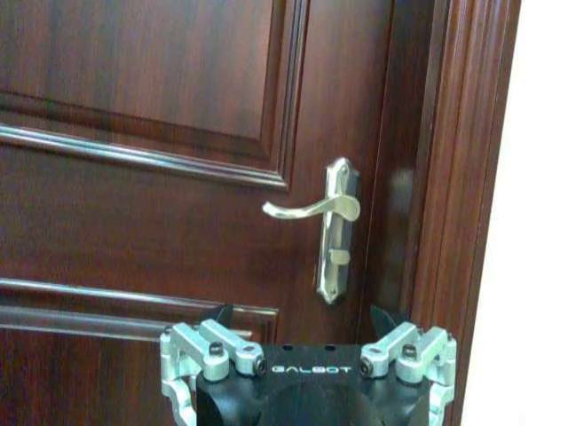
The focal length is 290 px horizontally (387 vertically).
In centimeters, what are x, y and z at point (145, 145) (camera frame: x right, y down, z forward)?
(-17.9, -6.5, 36.1)

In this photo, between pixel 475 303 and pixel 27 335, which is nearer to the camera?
pixel 475 303

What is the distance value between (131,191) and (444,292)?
372 mm

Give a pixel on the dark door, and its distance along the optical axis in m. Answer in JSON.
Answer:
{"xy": [143, 178], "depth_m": 0.362}

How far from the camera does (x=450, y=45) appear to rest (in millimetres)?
291

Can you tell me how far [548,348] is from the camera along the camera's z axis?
0.338 meters

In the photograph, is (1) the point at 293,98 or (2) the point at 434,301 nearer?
(2) the point at 434,301

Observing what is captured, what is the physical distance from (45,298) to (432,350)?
43.4 centimetres

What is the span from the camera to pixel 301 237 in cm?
39.1

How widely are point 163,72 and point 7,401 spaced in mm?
366

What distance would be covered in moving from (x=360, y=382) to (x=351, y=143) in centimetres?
30.2

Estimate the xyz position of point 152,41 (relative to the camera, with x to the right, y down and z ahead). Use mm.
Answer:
(-167, -159, 352)

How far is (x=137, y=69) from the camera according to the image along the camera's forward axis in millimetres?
352

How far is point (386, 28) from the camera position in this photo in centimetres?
38.6

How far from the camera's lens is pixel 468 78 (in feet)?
0.946

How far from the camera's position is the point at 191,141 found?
367 millimetres

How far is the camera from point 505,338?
331 millimetres
